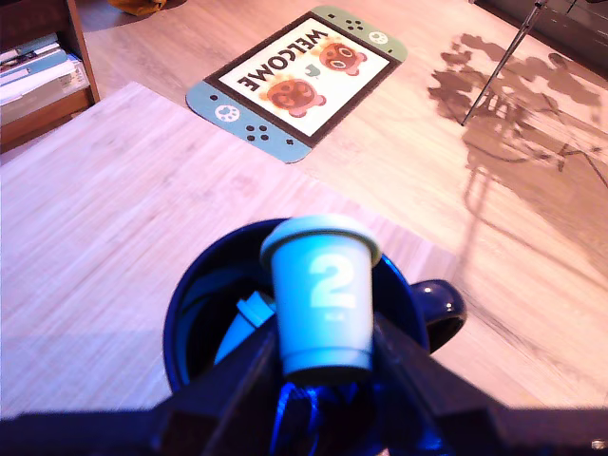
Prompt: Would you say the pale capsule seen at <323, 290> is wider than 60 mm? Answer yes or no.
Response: No

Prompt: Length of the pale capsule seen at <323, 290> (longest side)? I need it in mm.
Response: 44 mm

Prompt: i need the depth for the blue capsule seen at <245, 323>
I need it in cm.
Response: 16.6 cm

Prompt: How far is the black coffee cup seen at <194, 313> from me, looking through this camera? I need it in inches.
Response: 5.6 in

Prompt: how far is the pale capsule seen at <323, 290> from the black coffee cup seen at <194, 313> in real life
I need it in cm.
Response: 5.4 cm

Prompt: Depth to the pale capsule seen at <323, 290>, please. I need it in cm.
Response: 11.0 cm

